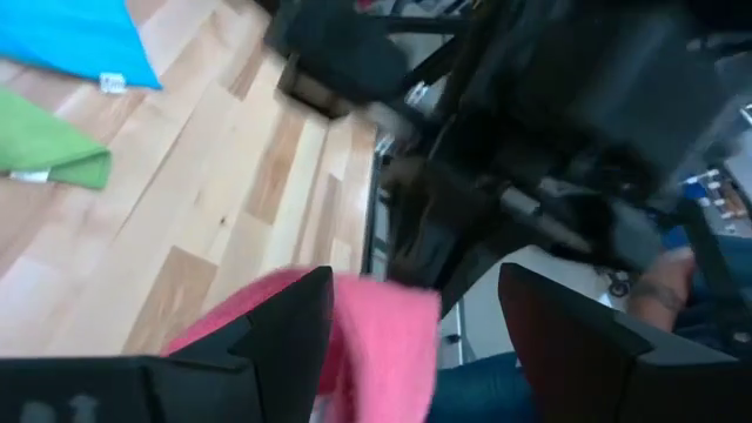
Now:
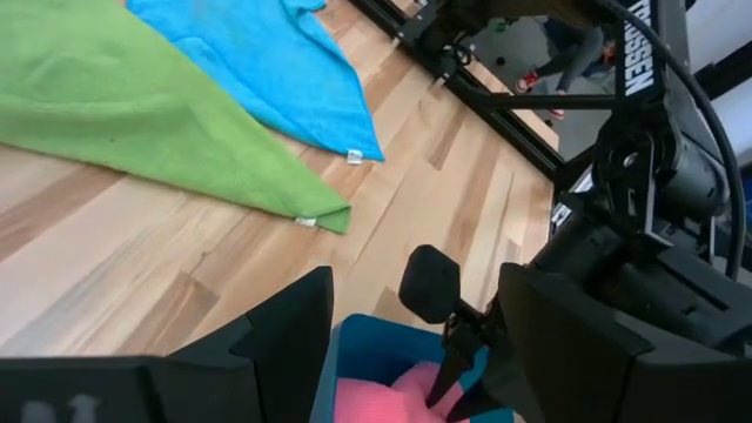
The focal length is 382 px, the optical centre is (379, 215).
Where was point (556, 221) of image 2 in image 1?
[379, 151]
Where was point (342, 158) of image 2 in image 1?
[92, 85]
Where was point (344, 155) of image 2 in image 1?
[96, 81]
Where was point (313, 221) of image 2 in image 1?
[43, 175]
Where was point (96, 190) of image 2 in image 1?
out of view
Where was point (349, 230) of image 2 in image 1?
[110, 183]
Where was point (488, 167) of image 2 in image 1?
hidden
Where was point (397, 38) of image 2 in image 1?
out of view
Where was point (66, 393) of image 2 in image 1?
on the gripper
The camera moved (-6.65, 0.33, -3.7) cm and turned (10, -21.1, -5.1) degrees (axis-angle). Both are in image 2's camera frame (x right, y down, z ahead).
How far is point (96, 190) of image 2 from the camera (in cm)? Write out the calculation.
Same point in image 1: out of view, so can't triangulate
Estimated depth ~ 31.4 cm
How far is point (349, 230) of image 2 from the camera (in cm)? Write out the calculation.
Same point in image 1: (110, 183)
Lens distortion: small
Without the rotation = (110, 183) rotated by (-10, 21.1, 5.1) degrees = (284, 236)
Shift in x = 284 - 349 = -65 px
Pixels from centre = 284 - 379 = -95 px
Depth = (focal length * move right - pixels from centre * move ahead) / shift = (382 * (-6.65) - (-95) * (-3.7)) / (-65) = (-2540.3 - 351.5) / (-65) = -2891.8 / (-65) = 44.5 cm
